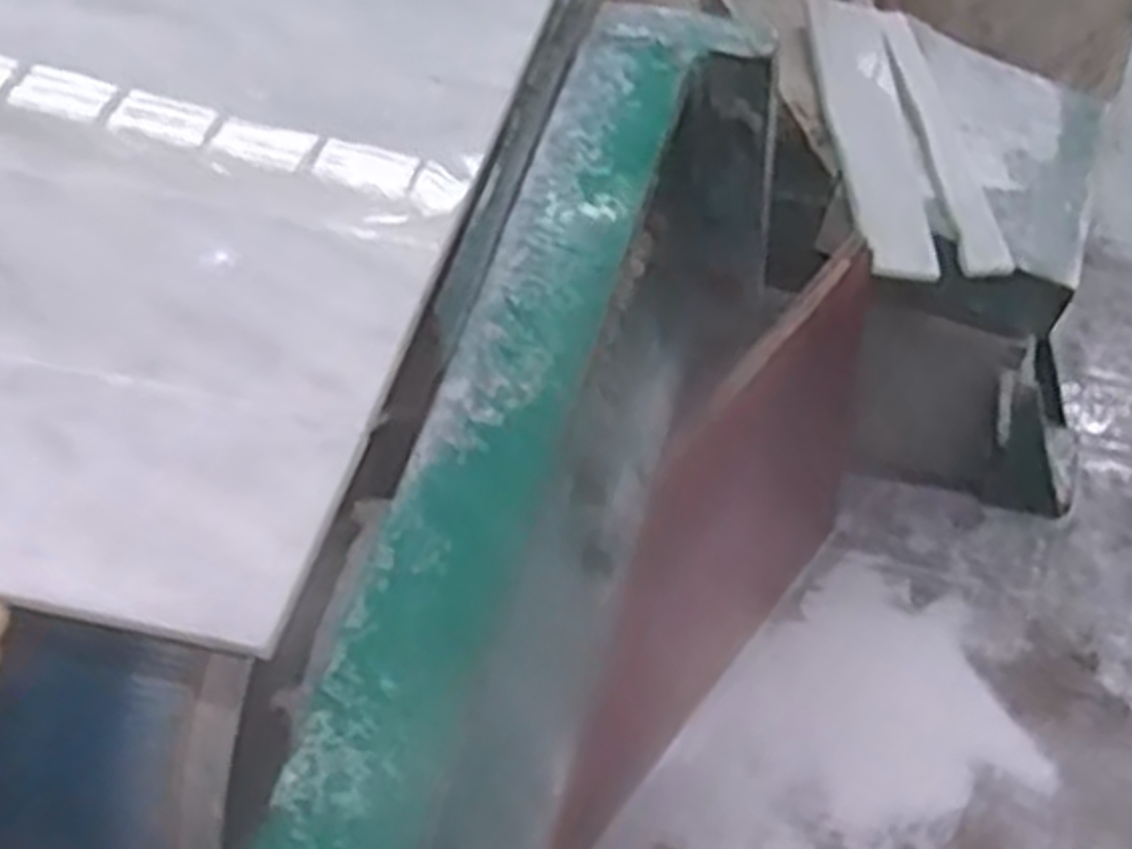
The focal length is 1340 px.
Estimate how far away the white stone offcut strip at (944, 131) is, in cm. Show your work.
Edges: (892, 10), (991, 275)
True span ~ 25.1 cm
Span in pixels = sqrt((991 - 892)**2 + (275 - 10)**2) = 283 px
Distance = focal length * true span / span in pixels = 1340 * 25.1 / 283 = 118.8 cm
